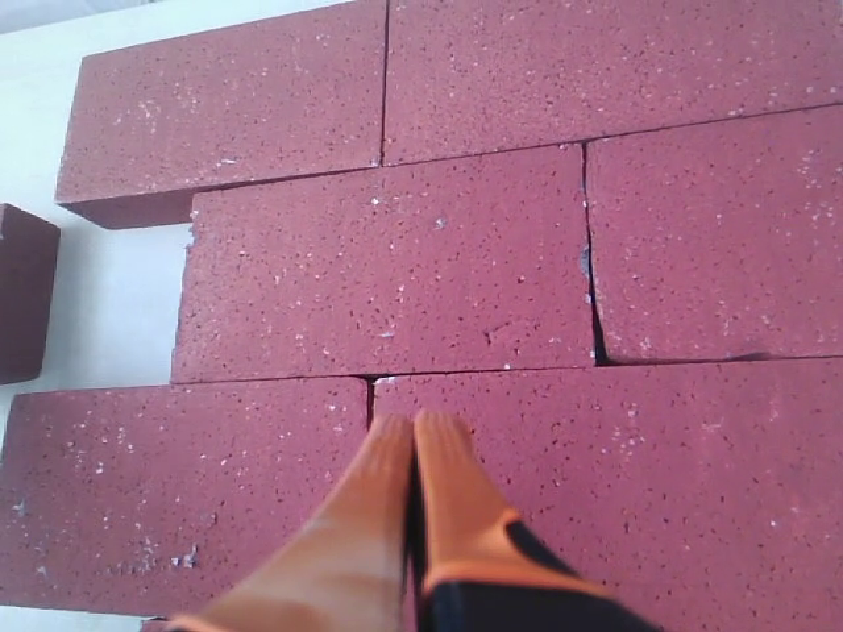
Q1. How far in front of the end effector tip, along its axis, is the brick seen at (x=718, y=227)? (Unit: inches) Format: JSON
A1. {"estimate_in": 7.6}

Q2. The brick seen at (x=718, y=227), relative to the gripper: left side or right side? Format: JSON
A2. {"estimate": "right"}

